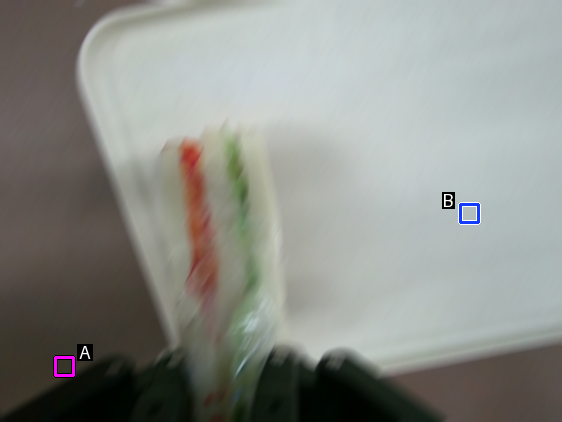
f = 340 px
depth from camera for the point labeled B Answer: 23.7 cm, roughly.
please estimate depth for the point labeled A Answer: The depth is 26.4 cm.
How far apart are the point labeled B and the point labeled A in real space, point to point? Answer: About 32.4 cm, straight-line.
